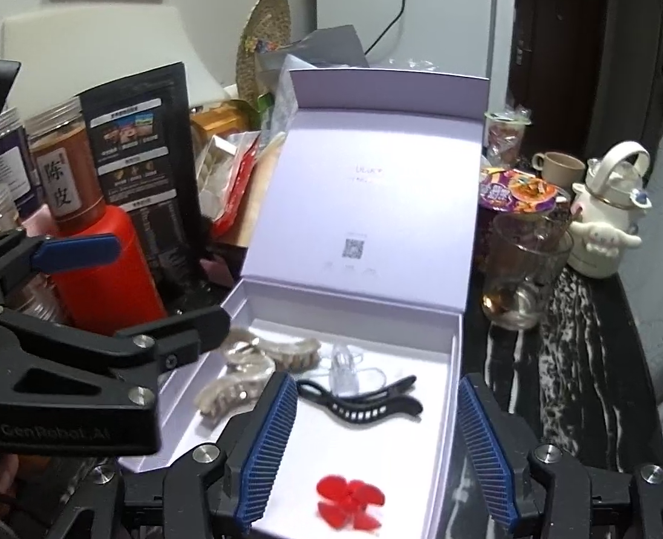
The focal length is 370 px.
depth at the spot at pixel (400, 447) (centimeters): 27.3
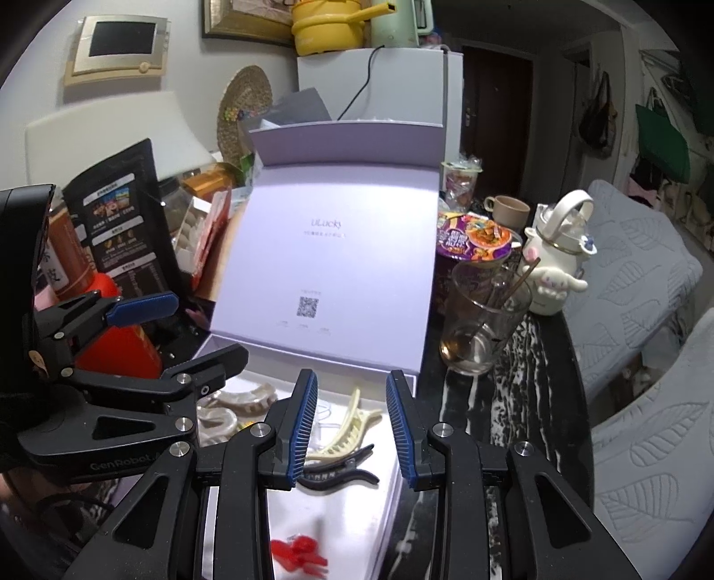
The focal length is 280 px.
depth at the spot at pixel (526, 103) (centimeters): 213.2
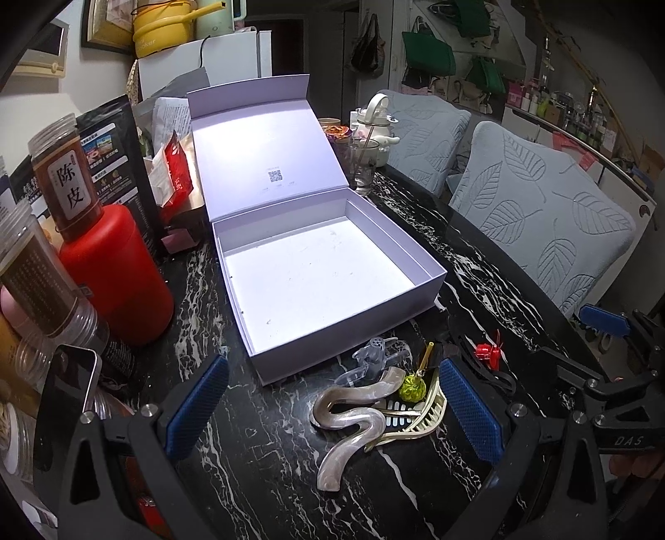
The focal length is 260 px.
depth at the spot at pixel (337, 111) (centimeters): 273.3
